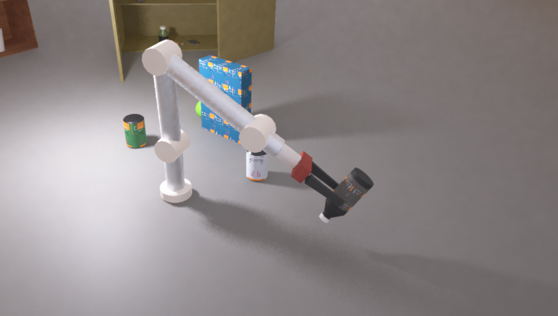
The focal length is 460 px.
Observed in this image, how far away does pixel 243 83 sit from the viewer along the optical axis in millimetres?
1636

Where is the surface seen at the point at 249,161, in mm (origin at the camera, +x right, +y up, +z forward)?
(-100, -12, 1517)

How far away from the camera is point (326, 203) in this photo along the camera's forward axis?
1.26 meters

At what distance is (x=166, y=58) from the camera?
1.19m

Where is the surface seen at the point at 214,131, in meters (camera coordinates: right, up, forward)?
(-0.258, 0.104, 1.816)

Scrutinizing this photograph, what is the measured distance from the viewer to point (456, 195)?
5.061 ft

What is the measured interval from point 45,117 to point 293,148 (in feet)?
3.36

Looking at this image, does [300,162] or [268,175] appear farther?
[268,175]

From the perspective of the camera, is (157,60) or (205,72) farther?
(205,72)

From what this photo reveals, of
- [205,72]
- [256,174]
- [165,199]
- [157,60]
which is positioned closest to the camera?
[157,60]

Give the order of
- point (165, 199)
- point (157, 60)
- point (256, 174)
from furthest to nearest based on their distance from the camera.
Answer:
1. point (256, 174)
2. point (165, 199)
3. point (157, 60)

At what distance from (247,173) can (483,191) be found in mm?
814

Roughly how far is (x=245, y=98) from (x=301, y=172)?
0.58m

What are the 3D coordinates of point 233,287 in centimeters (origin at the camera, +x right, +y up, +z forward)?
(-11.6, -32.7, 115.3)

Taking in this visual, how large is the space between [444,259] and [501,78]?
1.60m

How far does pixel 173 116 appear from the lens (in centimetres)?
129.6

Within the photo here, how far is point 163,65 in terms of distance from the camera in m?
1.19

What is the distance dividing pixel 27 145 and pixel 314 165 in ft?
3.61

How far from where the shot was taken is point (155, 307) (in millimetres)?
1090

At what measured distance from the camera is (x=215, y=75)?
1.68 meters

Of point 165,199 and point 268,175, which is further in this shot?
point 268,175

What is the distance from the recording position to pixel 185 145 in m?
1.37

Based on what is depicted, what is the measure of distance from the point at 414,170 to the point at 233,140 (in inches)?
27.14
